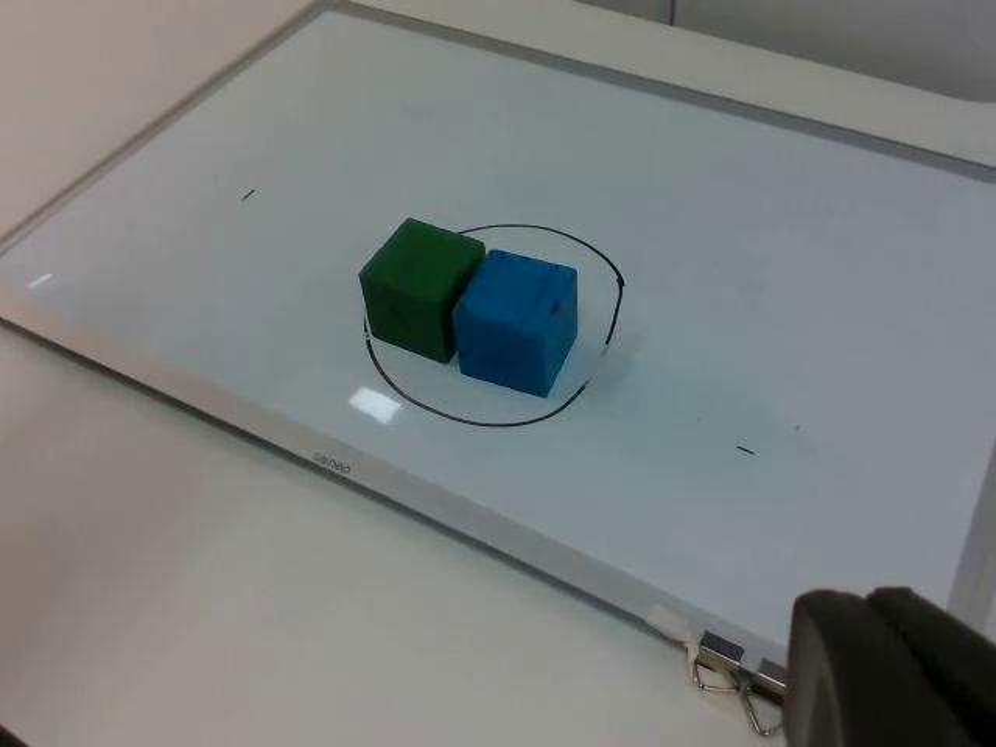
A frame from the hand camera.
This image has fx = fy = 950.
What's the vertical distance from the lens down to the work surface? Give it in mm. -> The camera is 387 mm above the work surface.
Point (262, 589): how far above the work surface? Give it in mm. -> Relative to the work surface, the height of point (262, 589) is 0 mm.
